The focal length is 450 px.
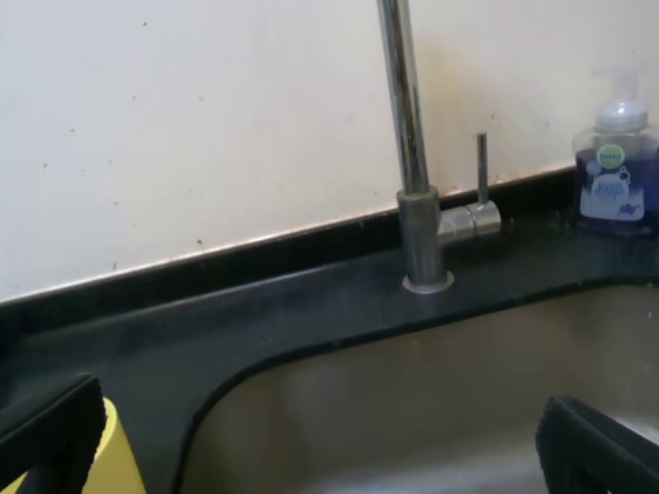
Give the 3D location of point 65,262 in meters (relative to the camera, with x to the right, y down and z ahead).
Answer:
(-0.282, 0.017, 0.470)

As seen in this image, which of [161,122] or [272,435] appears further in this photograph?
[161,122]

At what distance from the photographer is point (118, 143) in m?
0.432

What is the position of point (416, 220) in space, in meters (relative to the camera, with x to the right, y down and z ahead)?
(0.071, -0.022, 0.373)

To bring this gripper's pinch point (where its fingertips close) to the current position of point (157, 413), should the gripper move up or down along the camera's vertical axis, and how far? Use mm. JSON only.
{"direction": "down", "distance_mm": 92}

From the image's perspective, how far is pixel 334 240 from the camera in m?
0.464

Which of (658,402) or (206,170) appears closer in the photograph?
(658,402)

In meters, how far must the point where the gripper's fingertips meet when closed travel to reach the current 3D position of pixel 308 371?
0.265

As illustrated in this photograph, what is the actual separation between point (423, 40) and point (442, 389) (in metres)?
0.314

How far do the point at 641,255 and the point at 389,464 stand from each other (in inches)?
10.73

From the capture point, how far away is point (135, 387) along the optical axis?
359 millimetres

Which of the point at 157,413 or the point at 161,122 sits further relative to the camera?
the point at 161,122

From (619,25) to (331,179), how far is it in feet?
1.025

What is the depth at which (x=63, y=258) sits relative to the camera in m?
0.468

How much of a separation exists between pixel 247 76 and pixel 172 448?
32.1cm

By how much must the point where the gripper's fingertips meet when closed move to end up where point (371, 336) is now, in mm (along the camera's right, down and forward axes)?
(35, 40, 257)

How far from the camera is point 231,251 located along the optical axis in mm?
464

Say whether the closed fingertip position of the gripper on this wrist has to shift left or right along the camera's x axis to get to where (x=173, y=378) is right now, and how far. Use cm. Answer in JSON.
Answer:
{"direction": "left", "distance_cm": 12.4}

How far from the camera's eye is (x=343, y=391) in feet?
1.179

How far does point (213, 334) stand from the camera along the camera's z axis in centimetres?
40.3

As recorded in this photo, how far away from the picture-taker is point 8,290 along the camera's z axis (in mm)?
475

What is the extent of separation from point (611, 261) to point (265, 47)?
1.169ft

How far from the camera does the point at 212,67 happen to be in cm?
41.5

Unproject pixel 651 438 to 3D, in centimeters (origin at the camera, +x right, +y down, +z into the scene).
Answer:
(24.5, 14.6, 34.4)

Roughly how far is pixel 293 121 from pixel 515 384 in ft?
1.013
